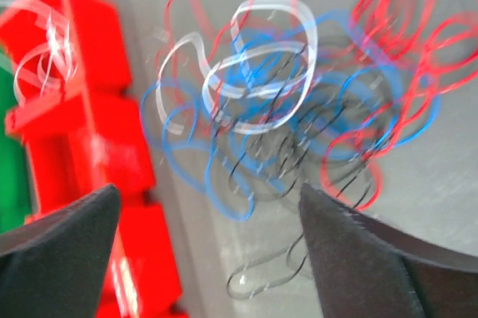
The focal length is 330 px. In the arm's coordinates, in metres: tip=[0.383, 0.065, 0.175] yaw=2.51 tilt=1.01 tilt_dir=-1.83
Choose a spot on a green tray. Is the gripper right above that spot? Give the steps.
Green tray: at (2, 153)
Spot straight below the gripper: (300, 175)
Offset right in the picture: about -0.404 m
Offset up in the picture: about 0.019 m
Picture right, in the arm's axes = (cos(yaw), sin(yaw)) = (cos(2.51), sin(2.51)) = (-0.807, 0.590)
Picture up, in the arm's axes = (-sin(yaw), cos(yaw)) = (-0.590, -0.807)
Move = offset right * picture right + offset up * picture up = -0.404 * (-0.807, 0.590) + 0.019 * (-0.590, -0.807) = (0.315, -0.254) m
Target = tip + move = (0.383, 0.065) + (0.315, -0.254) = (0.698, -0.189) m
Length of the move = sqrt(0.315^2 + (-0.254)^2) = 0.405 m
Lined up (within 0.02 m)? 0.405 >= 0.02, so no
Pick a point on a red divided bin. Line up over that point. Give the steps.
Red divided bin: at (79, 130)
Spot straight below the gripper: (300, 175)
Offset right in the picture: about -0.284 m
Offset up in the picture: about 0.049 m
Picture right, in the arm's axes = (cos(yaw), sin(yaw)) = (cos(2.51), sin(2.51)) = (-0.807, 0.590)
Picture up, in the arm's axes = (-sin(yaw), cos(yaw)) = (-0.590, -0.807)
Move = offset right * picture right + offset up * picture up = -0.284 * (-0.807, 0.590) + 0.049 * (-0.590, -0.807) = (0.200, -0.207) m
Target = tip + move = (0.383, 0.065) + (0.200, -0.207) = (0.583, -0.142) m
Length of the move = sqrt(0.200^2 + (-0.207)^2) = 0.288 m
Lined up before the move (within 0.02 m)? 0.288 >= 0.02, so no
